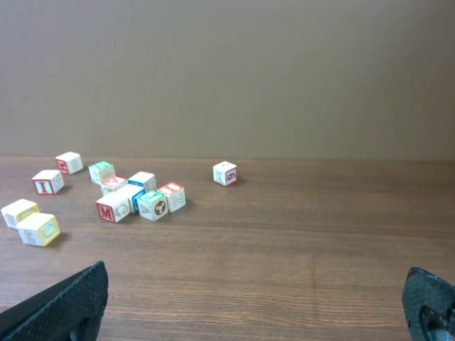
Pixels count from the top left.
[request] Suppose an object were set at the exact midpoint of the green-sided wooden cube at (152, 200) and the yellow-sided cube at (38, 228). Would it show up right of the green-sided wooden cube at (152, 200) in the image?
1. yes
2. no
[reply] 2.
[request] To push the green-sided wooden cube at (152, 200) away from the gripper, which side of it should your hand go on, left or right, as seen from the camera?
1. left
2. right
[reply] 2.
